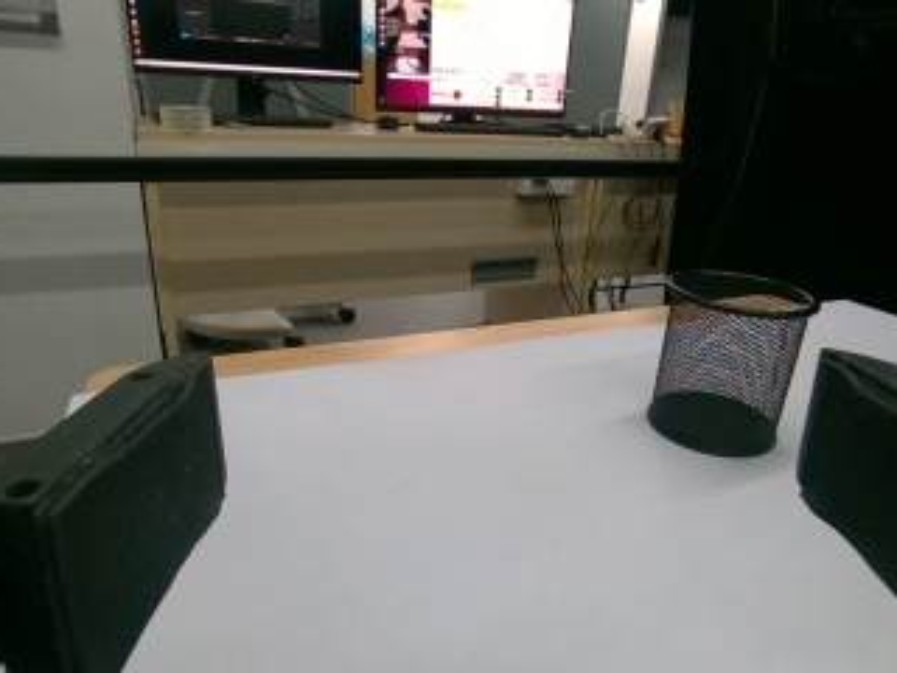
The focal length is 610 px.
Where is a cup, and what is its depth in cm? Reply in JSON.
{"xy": [733, 363], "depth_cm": 36.2}
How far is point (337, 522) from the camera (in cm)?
30.7
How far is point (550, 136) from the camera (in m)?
1.767
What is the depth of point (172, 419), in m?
0.077
